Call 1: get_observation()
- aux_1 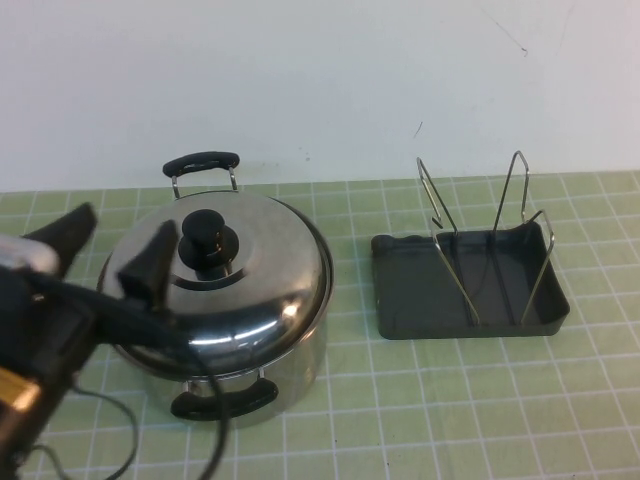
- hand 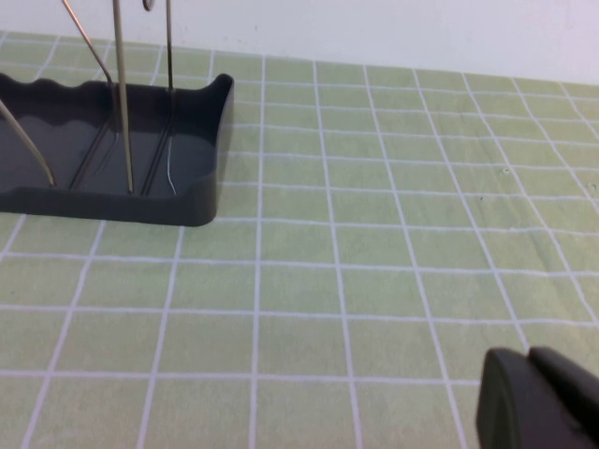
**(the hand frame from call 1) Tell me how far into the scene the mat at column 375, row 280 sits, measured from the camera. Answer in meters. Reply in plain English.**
Along the camera's viewing axis, the mat at column 375, row 280 is 0.352 meters out.

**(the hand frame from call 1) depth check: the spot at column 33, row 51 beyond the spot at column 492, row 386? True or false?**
true

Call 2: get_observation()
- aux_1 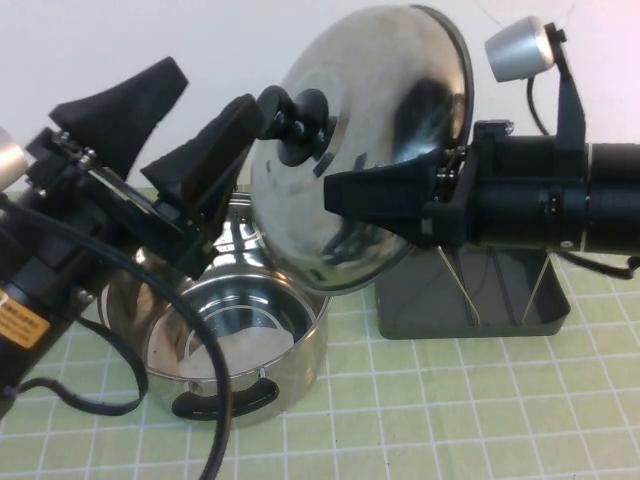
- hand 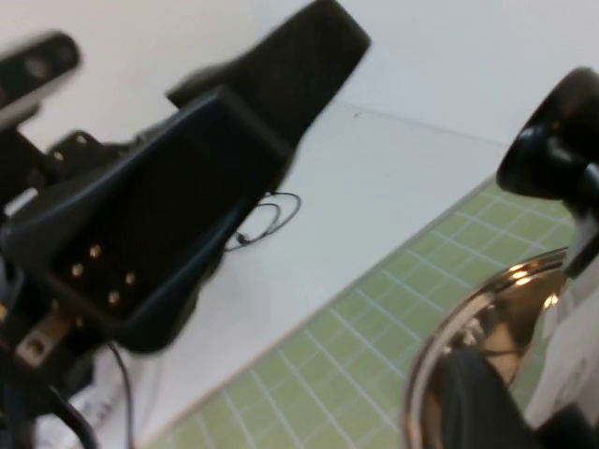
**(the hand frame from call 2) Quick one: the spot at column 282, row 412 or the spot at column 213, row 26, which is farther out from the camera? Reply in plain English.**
Of the pair the spot at column 213, row 26 and the spot at column 282, row 412, the one farther out is the spot at column 213, row 26.

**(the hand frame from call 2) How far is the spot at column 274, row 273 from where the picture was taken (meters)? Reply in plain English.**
The spot at column 274, row 273 lies at roughly 0.811 meters from the camera.

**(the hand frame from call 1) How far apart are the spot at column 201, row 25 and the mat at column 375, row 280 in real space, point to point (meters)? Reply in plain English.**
The mat at column 375, row 280 lies at a distance from the spot at column 201, row 25 of about 0.327 meters.

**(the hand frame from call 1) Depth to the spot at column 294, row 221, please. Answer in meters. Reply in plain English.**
The spot at column 294, row 221 is at a depth of 0.384 meters.

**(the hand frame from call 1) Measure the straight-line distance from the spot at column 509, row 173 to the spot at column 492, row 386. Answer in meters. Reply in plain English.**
In the real scene, the spot at column 509, row 173 and the spot at column 492, row 386 are separated by 0.383 meters, point to point.

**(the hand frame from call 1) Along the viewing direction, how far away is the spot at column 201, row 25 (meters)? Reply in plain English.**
From the lens, the spot at column 201, row 25 is about 0.541 meters away.

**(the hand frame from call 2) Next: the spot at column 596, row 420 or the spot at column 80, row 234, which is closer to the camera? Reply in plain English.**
Of the spot at column 596, row 420 and the spot at column 80, row 234, the camera is closer to the spot at column 596, row 420.

